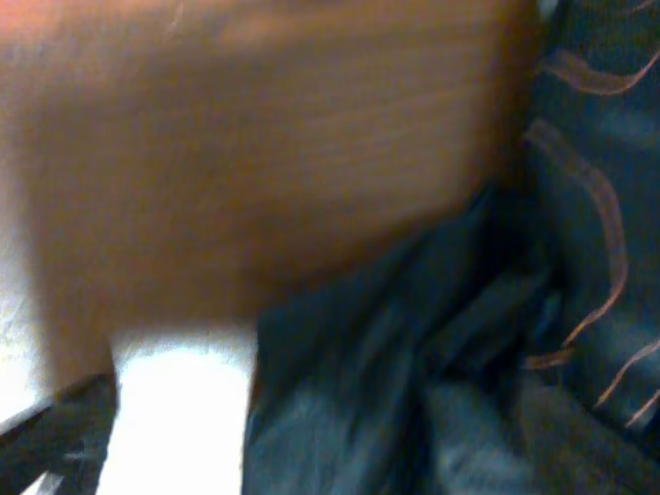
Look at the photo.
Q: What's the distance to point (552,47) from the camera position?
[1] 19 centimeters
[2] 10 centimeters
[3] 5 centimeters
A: 2
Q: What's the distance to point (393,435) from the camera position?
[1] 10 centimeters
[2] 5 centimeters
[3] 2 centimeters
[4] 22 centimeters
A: 1
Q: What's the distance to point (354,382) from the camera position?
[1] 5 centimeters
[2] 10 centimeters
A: 2
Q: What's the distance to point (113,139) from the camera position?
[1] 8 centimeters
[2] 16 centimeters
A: 1
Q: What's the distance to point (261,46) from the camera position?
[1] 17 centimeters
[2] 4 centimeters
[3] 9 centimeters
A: 3
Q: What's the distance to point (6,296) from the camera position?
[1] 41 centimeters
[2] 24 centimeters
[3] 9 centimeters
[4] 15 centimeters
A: 3
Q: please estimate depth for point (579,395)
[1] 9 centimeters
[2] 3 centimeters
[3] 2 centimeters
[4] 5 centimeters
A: 1
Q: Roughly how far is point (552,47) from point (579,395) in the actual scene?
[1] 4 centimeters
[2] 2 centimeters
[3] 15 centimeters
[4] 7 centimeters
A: 4
